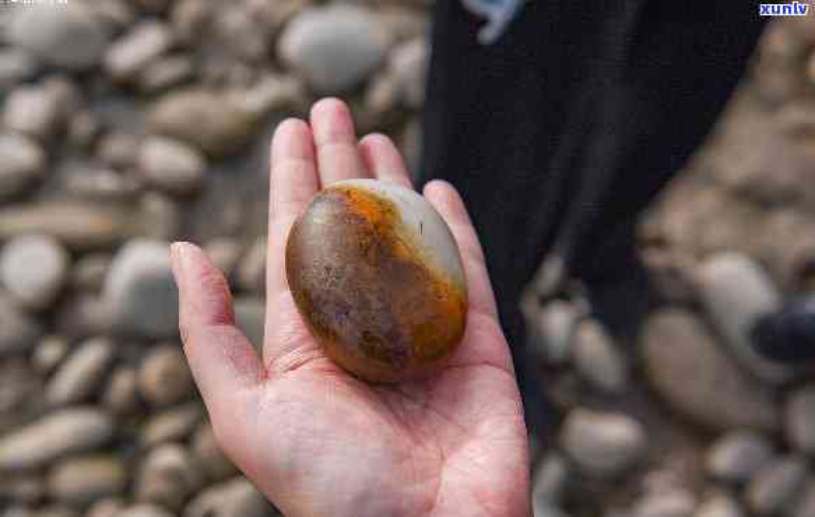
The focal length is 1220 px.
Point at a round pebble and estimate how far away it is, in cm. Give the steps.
Position in the image: (603, 442)
Endpoints: (561, 432), (646, 452)
Span in the image = √((646 − 561)² + (452 − 432)²) = 87 px
Actual span ≈ 7.6 cm
Depth = focal length × actual span ÷ span in the image = 1220 × 7.6 ÷ 87 = 106.6 cm
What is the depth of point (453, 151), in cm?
97.4
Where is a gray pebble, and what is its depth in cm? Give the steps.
Position in the image: (702, 376)
Endpoints: (645, 326), (773, 429)
Span in the image = √((773 − 645)² + (429 − 326)²) = 164 px
Actual span ≈ 14.7 cm
Depth = focal length × actual span ÷ span in the image = 1220 × 14.7 ÷ 164 = 109.4 cm
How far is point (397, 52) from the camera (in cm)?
121.7
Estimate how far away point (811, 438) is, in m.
1.047
